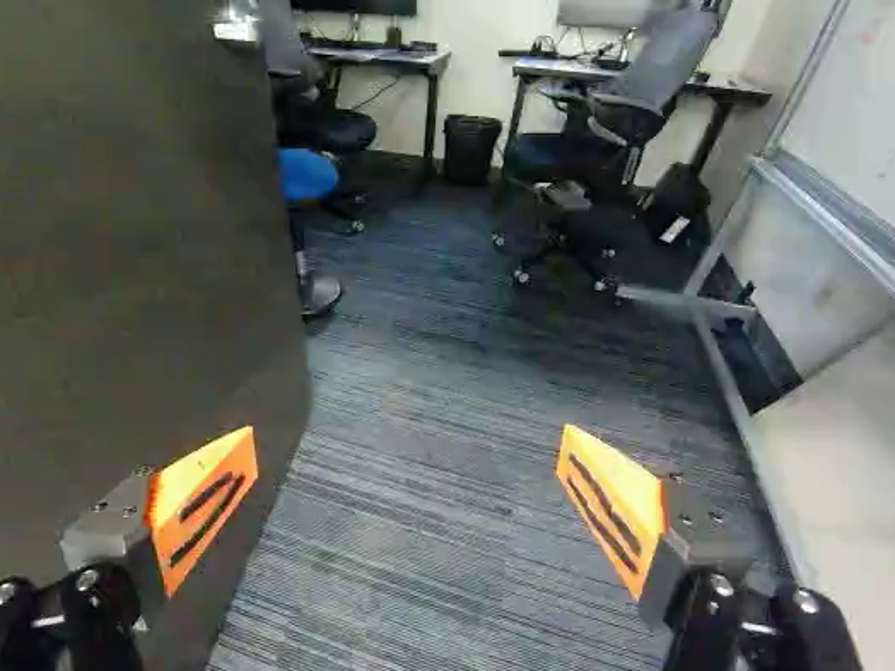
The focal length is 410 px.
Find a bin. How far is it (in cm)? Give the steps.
Location: (472, 147)
Opposite edges: (444, 149), (492, 153)
Size in the image = √((492 − 444)² + (153 − 149)²) = 48 px
True size ≈ 31.9 cm
Distance from the camera = focal length × true size ÷ size in the image = 410 × 31.9 ÷ 48 = 272.5 cm
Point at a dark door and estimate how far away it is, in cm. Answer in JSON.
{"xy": [41, 294], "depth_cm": 36.9}
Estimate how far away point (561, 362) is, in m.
1.51
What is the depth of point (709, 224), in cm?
221.9
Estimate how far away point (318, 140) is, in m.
1.85
